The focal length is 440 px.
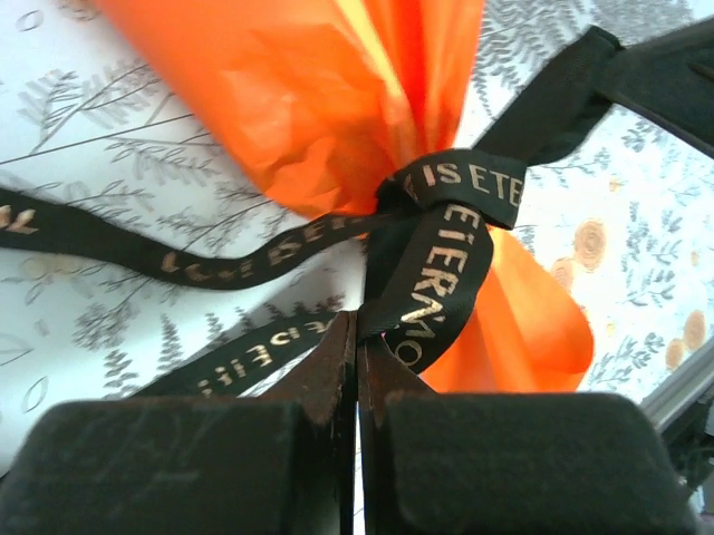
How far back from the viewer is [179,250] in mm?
179

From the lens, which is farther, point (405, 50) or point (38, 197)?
point (405, 50)

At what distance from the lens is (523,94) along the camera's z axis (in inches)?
6.99

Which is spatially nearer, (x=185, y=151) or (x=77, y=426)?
(x=77, y=426)

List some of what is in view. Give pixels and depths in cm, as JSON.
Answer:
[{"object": "paper", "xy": [322, 99], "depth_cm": 15.7}, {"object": "ribbon", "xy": [446, 240], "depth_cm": 13.9}]

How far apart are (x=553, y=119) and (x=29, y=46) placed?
195 millimetres

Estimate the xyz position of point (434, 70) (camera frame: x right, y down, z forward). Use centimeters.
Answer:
(3.4, -8.3, 18.3)

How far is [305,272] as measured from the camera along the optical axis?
0.680ft

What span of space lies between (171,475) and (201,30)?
0.143 metres

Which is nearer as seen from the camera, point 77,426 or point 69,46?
point 77,426

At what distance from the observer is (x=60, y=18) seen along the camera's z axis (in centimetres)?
15.6

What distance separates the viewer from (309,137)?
0.167 metres

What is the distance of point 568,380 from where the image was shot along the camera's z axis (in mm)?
195

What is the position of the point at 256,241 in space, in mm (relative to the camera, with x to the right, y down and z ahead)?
(-43, -12, 195)

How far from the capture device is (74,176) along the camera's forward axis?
0.527 ft

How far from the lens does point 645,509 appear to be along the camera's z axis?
2.8 centimetres

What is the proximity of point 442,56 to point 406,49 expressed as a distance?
0.051 feet

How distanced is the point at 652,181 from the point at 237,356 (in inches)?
13.85
